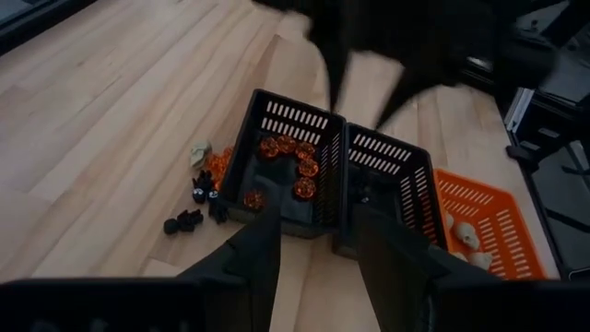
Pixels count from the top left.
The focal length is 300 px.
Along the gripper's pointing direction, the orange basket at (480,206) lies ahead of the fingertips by 9.6 inches.
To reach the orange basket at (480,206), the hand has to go right.
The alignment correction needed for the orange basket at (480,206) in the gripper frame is 8.8 inches right and 4.7 inches down.
